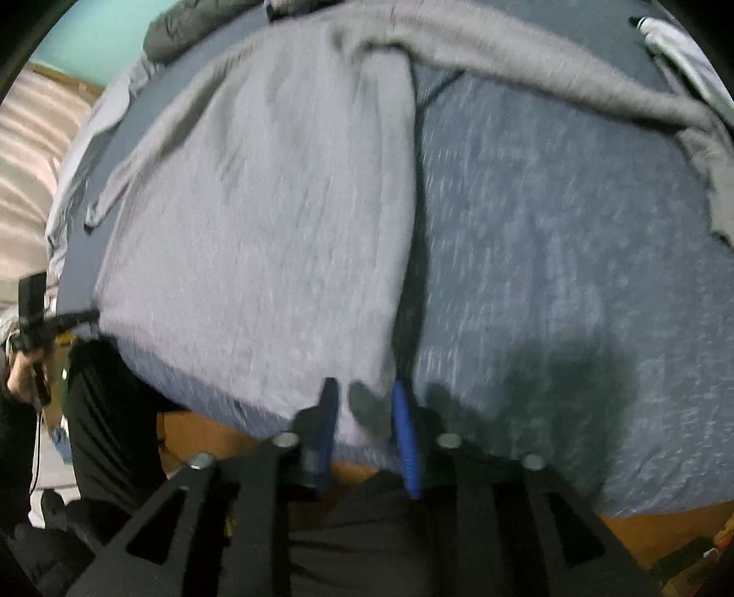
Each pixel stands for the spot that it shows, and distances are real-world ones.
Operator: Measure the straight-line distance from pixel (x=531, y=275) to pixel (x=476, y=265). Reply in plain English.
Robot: My estimate is 3.1 centimetres.
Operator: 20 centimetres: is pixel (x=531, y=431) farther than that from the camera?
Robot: Nope
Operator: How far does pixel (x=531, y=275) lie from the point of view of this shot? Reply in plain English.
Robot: It's 13.2 centimetres away.
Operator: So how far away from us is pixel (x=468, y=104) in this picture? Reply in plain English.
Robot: 16.6 centimetres, roughly.
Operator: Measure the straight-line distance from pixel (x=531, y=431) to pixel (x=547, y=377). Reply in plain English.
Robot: About 2.9 centimetres.
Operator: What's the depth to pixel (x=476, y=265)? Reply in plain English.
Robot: I'd estimate 14.5 centimetres.
